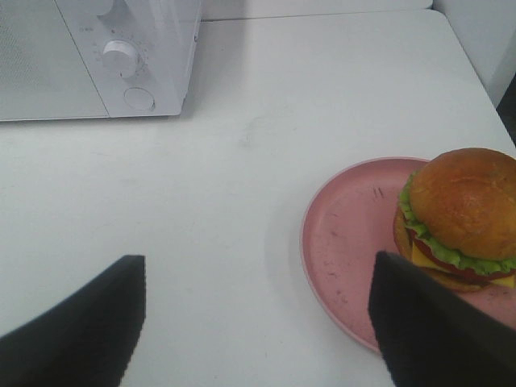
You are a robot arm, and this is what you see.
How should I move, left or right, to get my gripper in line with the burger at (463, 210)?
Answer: right
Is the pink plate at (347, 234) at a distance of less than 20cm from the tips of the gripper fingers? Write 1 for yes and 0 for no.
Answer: 0
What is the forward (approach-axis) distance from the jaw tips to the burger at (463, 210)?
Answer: Estimated 16.4cm.
